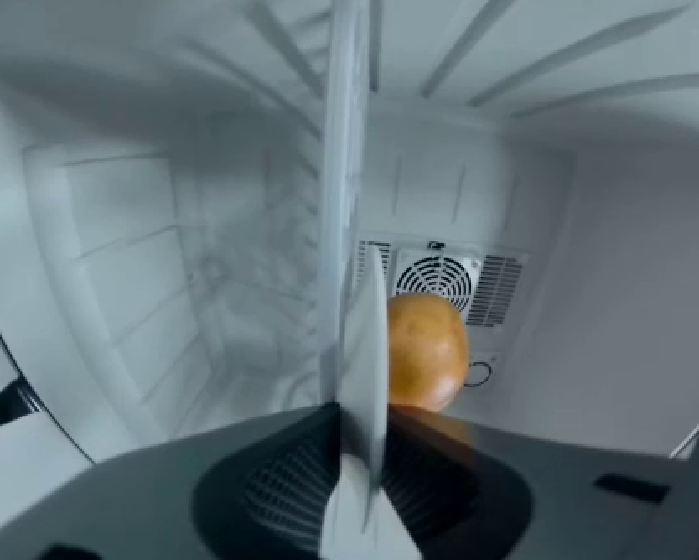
How far back from the lens is the spot at pixel 304,290 (centimeters)? Number only.
27.7
From where the camera sits, does the spot at pixel 554,305 lie nearer than the spot at pixel 153,225?
No
What's the distance to the fan grille at 440,277 from the camera position (centimeters)? Number only.
24.6
What's the range from the camera to the spot at pixel 170,245 (centimeters)? Number only.
20.8
Estimate the camera's range to the spot at pixel 575,373. [centimeters] Number only.
18.1
What's the spatial distance between the spot at pixel 153,225 and the spot at pixel 170,245 (centimeters)? Number only.
2.8
Depth reading at the spot at pixel 550,129 (centimeters)? Number only.
16.1
Range to the spot at pixel 448,245 (centimeters)? Number only.
24.0
